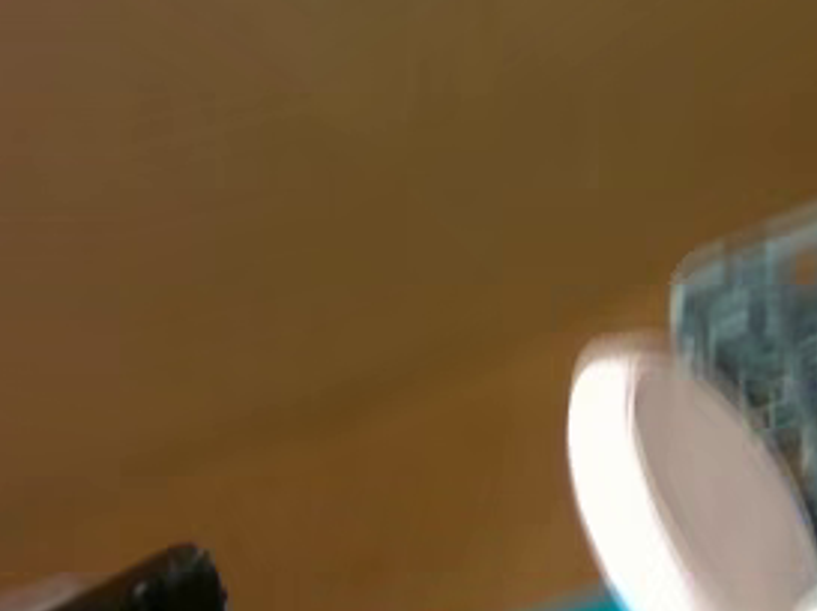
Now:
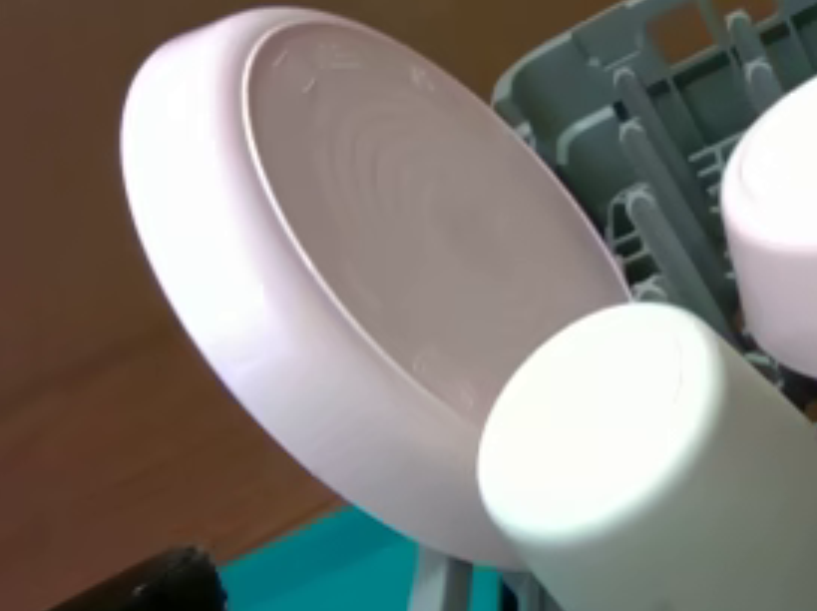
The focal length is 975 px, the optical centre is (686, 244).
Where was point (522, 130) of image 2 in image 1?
[695, 345]
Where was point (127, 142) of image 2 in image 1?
[588, 509]
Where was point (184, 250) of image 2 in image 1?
[635, 581]
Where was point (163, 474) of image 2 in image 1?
[389, 548]
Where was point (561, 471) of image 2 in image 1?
out of view
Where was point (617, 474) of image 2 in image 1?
out of view
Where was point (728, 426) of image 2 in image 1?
out of view
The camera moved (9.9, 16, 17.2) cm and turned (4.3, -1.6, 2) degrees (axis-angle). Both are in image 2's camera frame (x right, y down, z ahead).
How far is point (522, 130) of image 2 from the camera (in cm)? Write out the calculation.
In image 1: (695, 345)
Lens distortion: small
Without the rotation = (695, 345) rotated by (-4.3, 1.6, -2) degrees = (727, 419)
Parallax in y = 419 - 130 = 289 px
Pixels from centre = 419 - 244 = 175 px
Depth = (focal length × move down - pixels from centre × move ahead) / parallax = (975 × 16 - 175 × 17.2) / 289 = (15600 - 3010) / 289 = 12590 / 289 = 43.6 cm
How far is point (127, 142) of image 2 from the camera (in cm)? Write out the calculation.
In image 1: (588, 509)
Lens distortion: small
Without the rotation = (588, 509) rotated by (-4.3, 1.6, -2) degrees = (624, 592)
Parallax in x = 624 - 127 = 497 px
Pixels from centre = 624 - 686 = -62 px
Depth = (focal length × move right - pixels from centre × move ahead) / parallax = (975 × 9.9 - (-62) × 17.2) / 497 = (9652.5 - (-1066.4)) / 497 = 10718.9 / 497 = 21.6 cm
